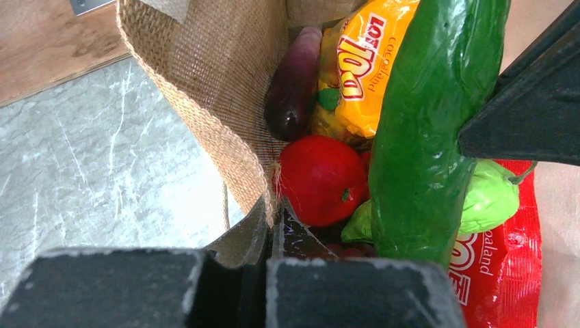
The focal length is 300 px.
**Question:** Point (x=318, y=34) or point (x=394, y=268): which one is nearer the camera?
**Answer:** point (x=394, y=268)

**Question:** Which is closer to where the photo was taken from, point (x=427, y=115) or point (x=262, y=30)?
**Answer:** point (x=427, y=115)

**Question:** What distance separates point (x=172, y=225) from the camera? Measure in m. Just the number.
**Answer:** 0.34

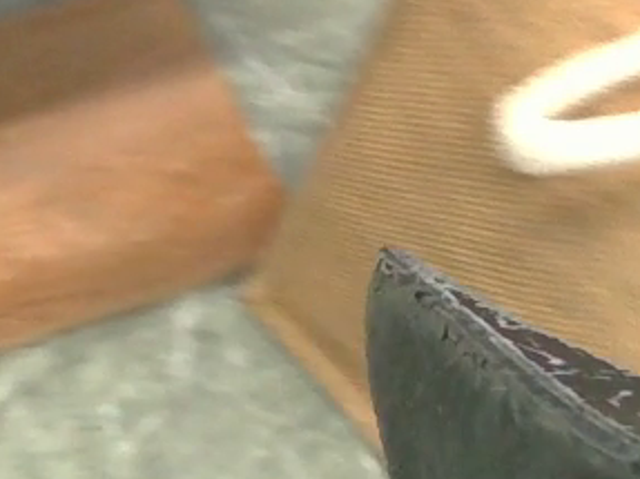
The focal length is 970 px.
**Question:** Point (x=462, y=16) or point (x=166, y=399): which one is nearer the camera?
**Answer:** point (x=462, y=16)

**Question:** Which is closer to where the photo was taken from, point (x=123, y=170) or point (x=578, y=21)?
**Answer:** point (x=578, y=21)

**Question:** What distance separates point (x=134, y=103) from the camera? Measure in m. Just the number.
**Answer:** 0.56

